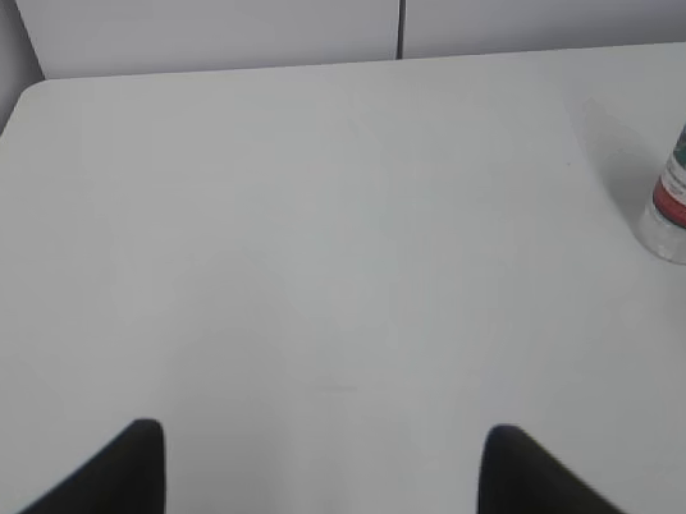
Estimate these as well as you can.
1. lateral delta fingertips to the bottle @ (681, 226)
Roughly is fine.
24cm to the right
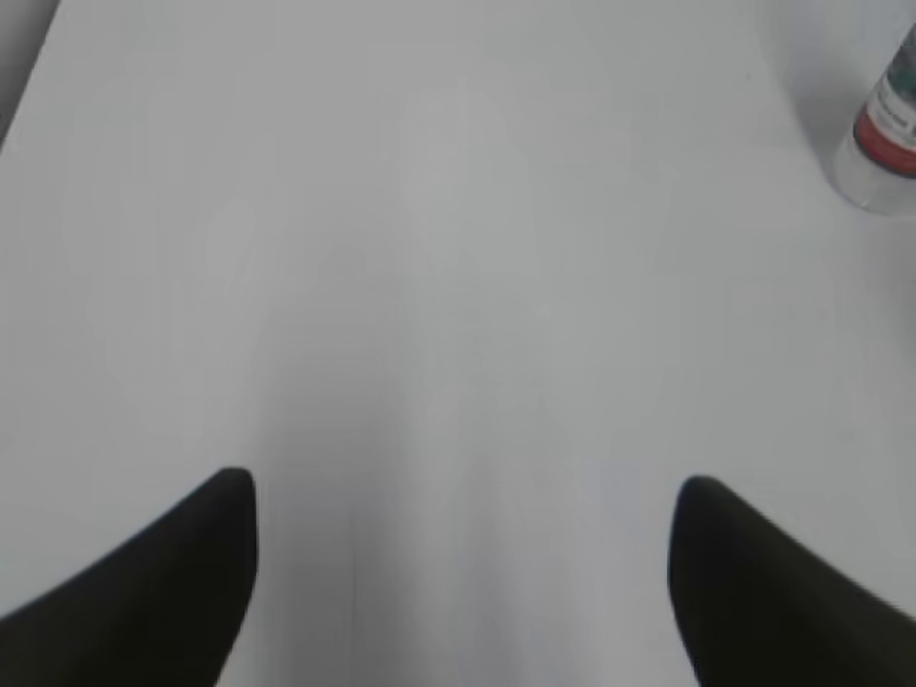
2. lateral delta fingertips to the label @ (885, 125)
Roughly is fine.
18cm to the right
